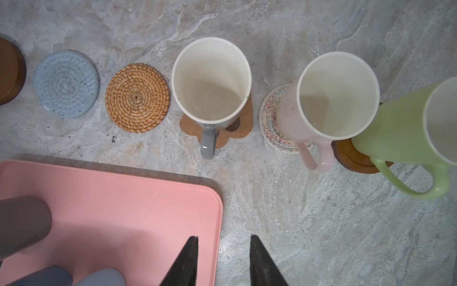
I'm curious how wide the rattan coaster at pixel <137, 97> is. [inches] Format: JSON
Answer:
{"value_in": 4.2}
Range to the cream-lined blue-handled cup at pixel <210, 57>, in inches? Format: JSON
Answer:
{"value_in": 7.0}
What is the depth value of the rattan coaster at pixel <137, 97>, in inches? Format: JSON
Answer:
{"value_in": 10.8}
